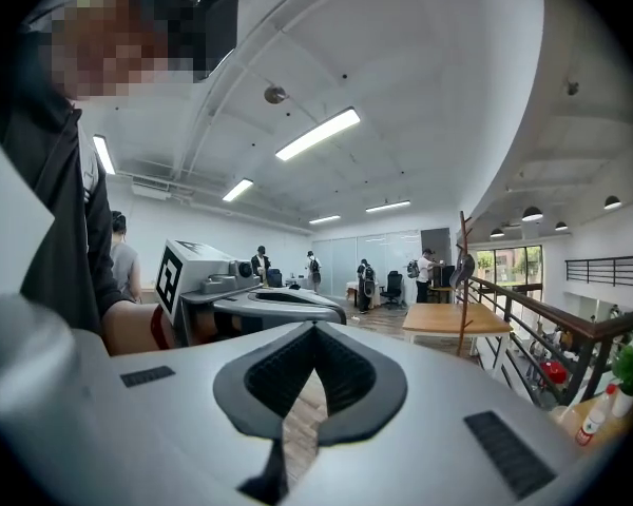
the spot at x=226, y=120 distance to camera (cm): 193
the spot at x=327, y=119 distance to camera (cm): 137
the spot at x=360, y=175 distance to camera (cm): 399
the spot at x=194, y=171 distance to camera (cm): 305
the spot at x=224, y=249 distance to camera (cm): 444
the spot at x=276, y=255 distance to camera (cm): 588
